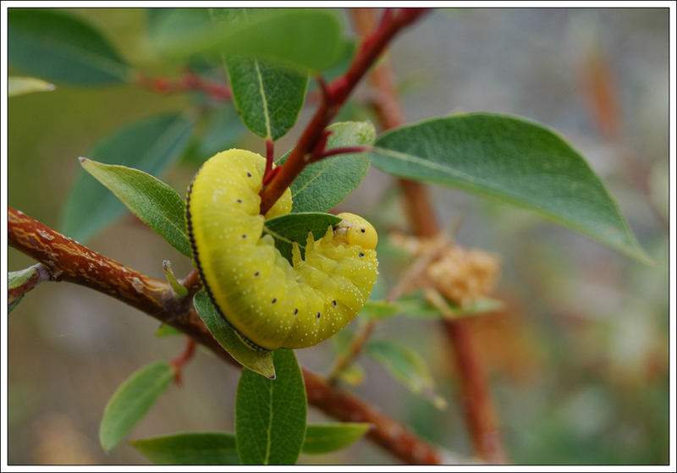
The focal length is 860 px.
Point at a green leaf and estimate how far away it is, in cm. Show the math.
Position in the image: (508, 169)
Opposite edges: (391, 131), (647, 255)
Apparent size = sqrt((647 - 391)^2 + (255 - 131)^2) = 284 px
Actual size: about 3.2 cm
Distance from the camera = focal length * actual size / apparent size = 860 * 3.2 / 284 = 9.7 cm
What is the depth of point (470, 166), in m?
0.10
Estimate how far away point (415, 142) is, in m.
0.10
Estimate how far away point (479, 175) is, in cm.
9.5
